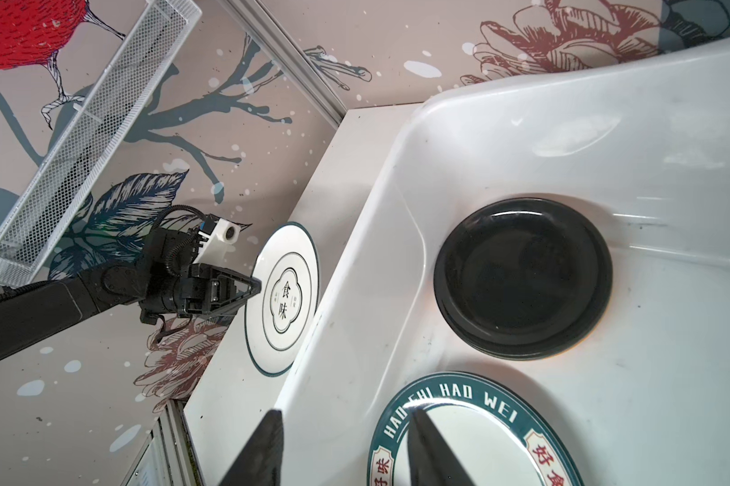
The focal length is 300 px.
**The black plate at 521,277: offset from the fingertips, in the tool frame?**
Right 17.3 centimetres, down 6.4 centimetres and forward 18.5 centimetres.

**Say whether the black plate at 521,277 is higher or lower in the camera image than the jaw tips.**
Higher.

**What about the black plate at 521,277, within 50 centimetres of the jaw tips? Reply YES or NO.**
YES.

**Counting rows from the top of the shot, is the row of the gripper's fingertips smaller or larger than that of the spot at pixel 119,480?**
Smaller.

